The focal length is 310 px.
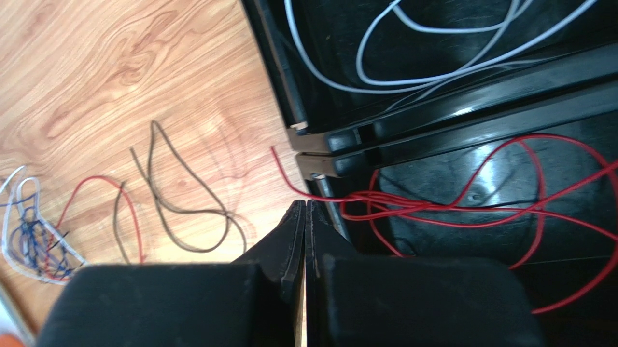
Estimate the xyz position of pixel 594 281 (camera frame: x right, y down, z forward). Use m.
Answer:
(0.166, 0.063, 0.177)

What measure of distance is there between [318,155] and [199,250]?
189 millimetres

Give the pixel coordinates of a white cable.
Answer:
[436, 79]

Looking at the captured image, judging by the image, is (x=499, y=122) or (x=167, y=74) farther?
(x=167, y=74)

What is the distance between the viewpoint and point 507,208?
0.601 feet

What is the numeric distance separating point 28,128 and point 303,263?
14.89 inches

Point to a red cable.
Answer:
[464, 209]

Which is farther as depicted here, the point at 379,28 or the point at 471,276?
the point at 379,28

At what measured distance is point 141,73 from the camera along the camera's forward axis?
0.821 ft

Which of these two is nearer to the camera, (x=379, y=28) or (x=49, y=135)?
(x=379, y=28)

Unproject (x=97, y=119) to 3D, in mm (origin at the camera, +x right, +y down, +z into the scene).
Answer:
(-190, -48, 282)

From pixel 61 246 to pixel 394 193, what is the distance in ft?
1.259

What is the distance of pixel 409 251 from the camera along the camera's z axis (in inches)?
8.38

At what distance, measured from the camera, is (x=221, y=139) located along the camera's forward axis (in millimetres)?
241

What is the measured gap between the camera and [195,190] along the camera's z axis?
26.6 cm

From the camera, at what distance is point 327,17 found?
187 mm

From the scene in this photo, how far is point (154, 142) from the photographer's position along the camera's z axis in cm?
26.6

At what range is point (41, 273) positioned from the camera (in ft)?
1.293

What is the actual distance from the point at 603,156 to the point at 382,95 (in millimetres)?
118
